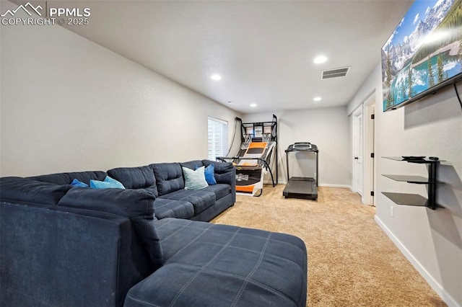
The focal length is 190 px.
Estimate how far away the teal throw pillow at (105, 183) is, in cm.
196.6
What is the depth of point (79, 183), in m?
1.711
